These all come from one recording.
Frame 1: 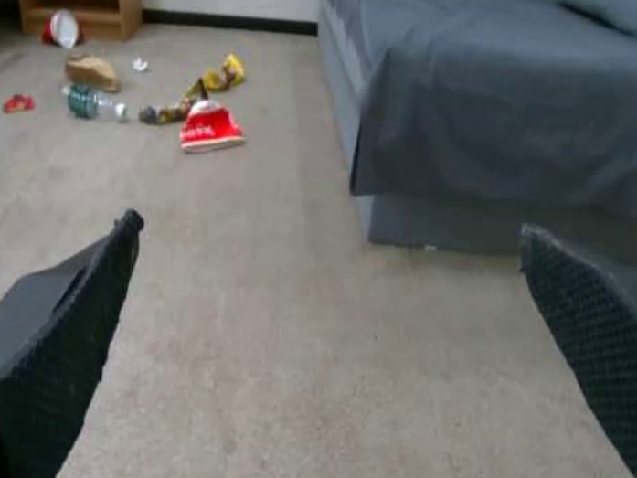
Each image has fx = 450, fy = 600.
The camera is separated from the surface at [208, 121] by 1.045 metres.
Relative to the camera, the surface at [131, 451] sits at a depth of 0.453 metres.
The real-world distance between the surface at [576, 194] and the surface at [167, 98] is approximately 1.027 metres.
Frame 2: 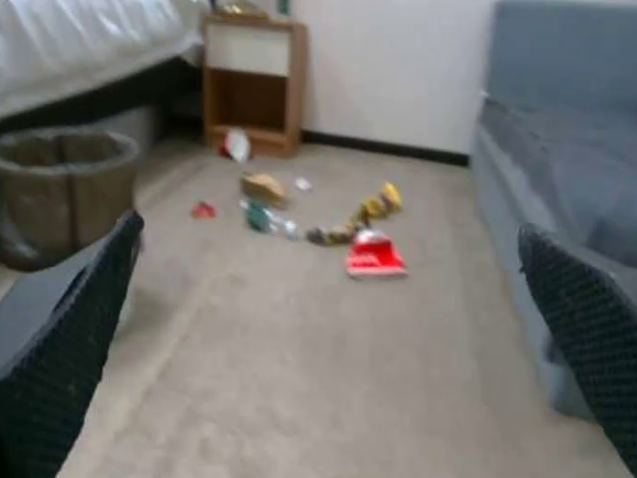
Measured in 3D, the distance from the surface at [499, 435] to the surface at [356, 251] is 0.496 metres.
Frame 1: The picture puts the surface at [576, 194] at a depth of 0.717 metres.
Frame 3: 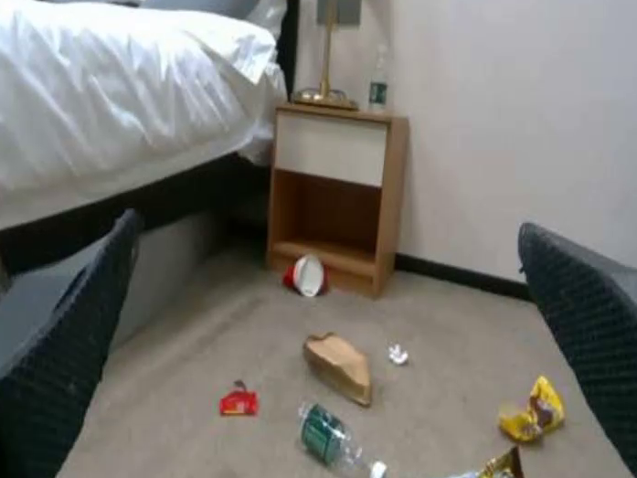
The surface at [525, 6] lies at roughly 1.326 metres from the camera.
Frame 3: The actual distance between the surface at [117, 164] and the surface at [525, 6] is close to 1.176 metres.
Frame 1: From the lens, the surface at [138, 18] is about 1.823 metres away.
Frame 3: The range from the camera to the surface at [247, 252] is 1.578 metres.
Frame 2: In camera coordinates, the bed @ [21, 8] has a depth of 0.932 metres.
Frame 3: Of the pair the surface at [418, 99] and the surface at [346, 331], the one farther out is the surface at [418, 99].
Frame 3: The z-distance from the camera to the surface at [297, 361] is 0.994 metres.
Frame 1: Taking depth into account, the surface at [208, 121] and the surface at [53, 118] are 0.409 metres apart.
